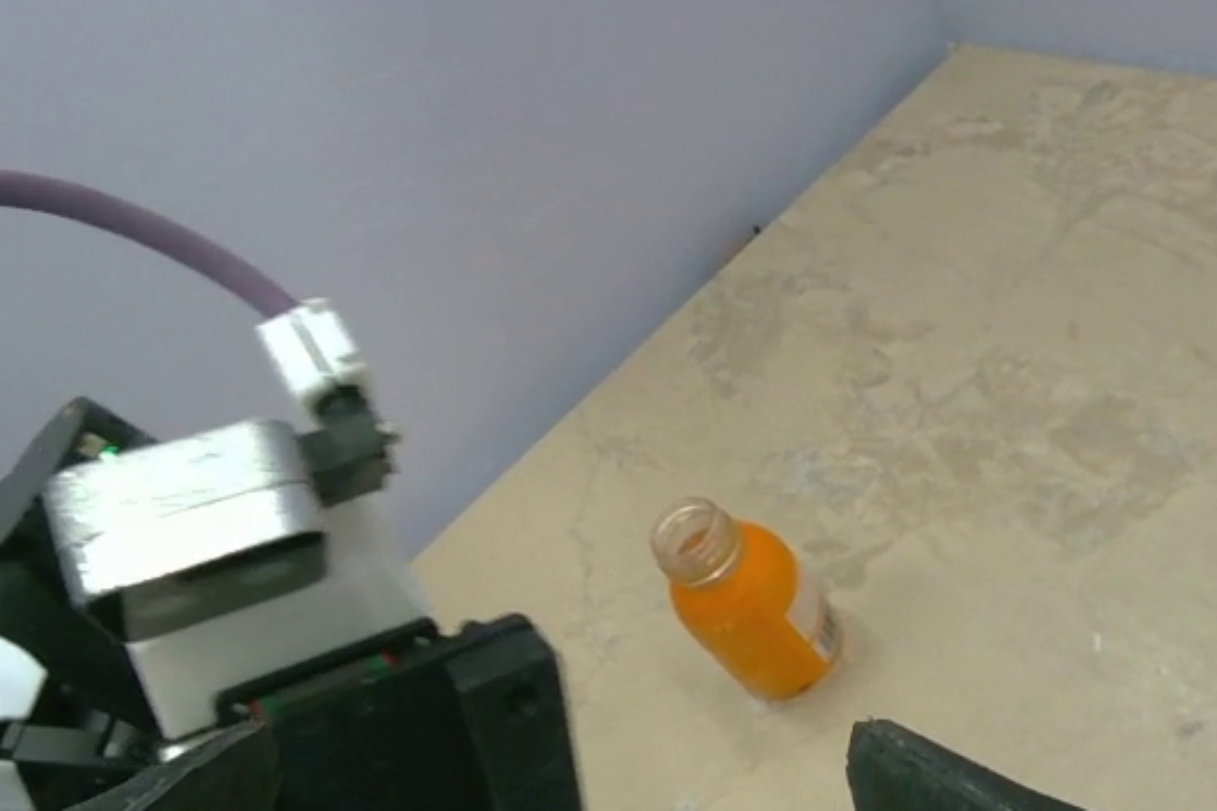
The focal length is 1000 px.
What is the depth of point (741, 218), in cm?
78.6
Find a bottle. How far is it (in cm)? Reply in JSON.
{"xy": [743, 596], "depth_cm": 46.1}
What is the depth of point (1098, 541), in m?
0.465
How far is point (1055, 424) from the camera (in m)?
0.516
